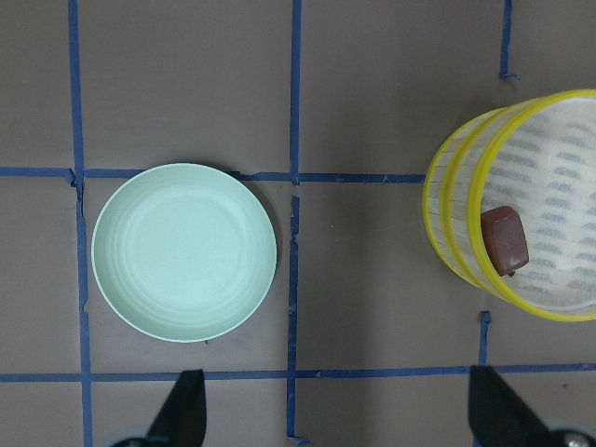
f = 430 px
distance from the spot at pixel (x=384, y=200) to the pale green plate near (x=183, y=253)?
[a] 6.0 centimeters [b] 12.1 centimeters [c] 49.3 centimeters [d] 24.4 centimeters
[d]
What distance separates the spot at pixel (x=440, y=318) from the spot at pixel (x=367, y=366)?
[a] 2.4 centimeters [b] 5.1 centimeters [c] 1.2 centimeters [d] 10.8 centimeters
[d]
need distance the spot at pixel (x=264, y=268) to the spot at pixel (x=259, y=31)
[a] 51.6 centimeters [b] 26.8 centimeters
[b]
